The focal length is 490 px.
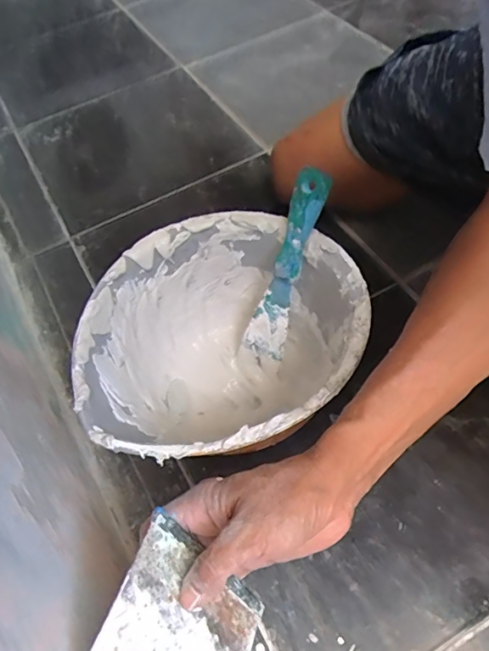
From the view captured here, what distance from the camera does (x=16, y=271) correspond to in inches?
25.45

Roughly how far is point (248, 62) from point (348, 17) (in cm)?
22.2

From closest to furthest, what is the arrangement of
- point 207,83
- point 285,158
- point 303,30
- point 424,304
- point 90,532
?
point 424,304, point 90,532, point 285,158, point 207,83, point 303,30

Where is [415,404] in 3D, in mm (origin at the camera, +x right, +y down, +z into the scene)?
(104, 48, 288)

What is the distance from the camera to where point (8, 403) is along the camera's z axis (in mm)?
360

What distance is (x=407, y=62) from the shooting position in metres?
0.503

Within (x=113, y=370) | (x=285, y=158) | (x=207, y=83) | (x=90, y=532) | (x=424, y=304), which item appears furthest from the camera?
(x=207, y=83)

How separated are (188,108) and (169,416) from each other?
1.916ft

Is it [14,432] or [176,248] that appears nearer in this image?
[14,432]

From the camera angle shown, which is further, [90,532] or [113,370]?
[113,370]

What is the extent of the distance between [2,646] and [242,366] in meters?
0.326

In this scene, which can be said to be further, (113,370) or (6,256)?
(6,256)

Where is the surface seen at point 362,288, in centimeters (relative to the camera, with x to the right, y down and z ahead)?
(9.5, -2.9, 39.0)

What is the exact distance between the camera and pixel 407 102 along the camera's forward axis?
0.472 m

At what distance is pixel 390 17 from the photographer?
912mm

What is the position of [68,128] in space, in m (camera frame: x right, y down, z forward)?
(-0.282, -0.315, 0.820)

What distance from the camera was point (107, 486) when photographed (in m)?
0.449

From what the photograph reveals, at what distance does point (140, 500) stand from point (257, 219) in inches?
10.88

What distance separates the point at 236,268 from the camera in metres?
0.487

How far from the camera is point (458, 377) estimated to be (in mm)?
294

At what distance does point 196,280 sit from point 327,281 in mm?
137

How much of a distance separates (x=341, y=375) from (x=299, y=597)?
18.4 cm

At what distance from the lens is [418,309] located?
318mm
